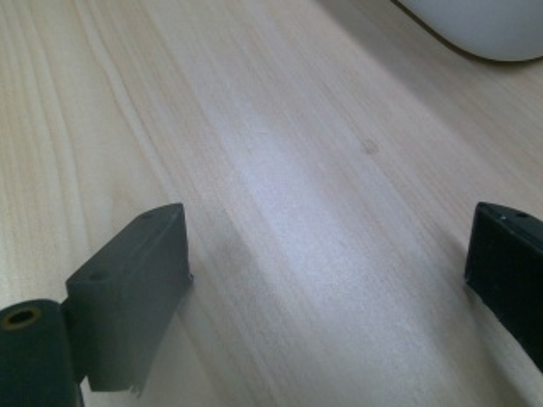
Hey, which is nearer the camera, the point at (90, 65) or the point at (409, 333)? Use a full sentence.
Comparing how far the point at (90, 65) and the point at (409, 333) are from the camera, the nearer is the point at (409, 333).
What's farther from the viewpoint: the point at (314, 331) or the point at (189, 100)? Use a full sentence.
Of the point at (314, 331) and the point at (189, 100), the camera is farther from the point at (189, 100).
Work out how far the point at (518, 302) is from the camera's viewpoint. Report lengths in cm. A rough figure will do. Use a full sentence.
Along the camera's viewing axis, the point at (518, 302) is 7 centimeters out.
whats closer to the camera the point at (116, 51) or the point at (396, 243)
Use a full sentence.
Depth-wise, of the point at (116, 51) and the point at (396, 243), the nearer is the point at (396, 243).
